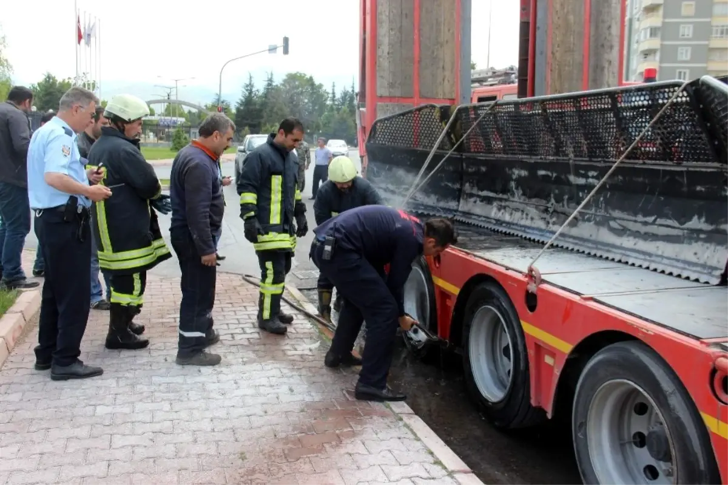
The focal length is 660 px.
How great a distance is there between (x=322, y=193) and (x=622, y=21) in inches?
146

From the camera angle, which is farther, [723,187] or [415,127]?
[415,127]

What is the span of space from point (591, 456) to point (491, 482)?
0.68 meters

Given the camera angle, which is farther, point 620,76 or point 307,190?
point 307,190

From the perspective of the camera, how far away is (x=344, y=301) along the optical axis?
4707mm

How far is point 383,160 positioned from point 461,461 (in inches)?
158

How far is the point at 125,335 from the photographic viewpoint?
16.3ft

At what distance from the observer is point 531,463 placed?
3.74 m

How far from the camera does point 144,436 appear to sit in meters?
3.55

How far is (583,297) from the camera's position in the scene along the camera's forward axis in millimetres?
3111

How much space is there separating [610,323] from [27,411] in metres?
3.25

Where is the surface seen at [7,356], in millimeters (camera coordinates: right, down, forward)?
(-2580, 826, 4742)

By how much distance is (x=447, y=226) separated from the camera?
399 cm

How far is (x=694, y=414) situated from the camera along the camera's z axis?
2426 millimetres

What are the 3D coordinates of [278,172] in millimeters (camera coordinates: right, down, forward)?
(-701, -574, 5391)

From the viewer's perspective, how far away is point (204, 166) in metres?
4.60

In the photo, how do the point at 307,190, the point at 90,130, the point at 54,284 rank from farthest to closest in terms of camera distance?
the point at 307,190 → the point at 90,130 → the point at 54,284

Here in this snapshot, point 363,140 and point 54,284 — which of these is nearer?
point 54,284

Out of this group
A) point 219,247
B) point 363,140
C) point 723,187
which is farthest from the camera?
point 219,247

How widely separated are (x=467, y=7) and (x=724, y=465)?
5758mm

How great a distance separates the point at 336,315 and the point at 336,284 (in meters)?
2.33

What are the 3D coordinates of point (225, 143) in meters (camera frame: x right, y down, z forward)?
(-1.01, -0.72, 4.78)

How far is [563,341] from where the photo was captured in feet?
10.5
